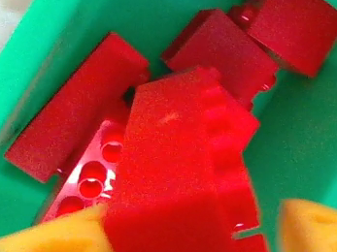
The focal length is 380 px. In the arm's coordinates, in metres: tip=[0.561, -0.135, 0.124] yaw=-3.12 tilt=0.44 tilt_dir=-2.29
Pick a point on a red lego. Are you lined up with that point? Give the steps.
Red lego: at (183, 181)
Spot straight below the gripper: (213, 217)
Error right in the picture ≈ -0.013 m
Error up in the picture ≈ 0.019 m
Picture right, in the arm's axes = (cos(yaw), sin(yaw)) = (cos(-3.12), sin(-3.12)) = (-1.000, -0.022)
Picture up, in the arm's axes = (-sin(yaw), cos(yaw)) = (0.022, -1.000)
Move = error right × picture right + error up × picture up = -0.013 × (-1.000, -0.022) + 0.019 × (0.022, -1.000) = (0.013, -0.019) m
New position = tip + move = (0.561, -0.135) + (0.013, -0.019) = (0.574, -0.154) m
Length of the move = √(0.013² + (-0.019)²) = 0.023 m
Lined up (within 0.02 m)? 0.023 ≥ 0.02, so no
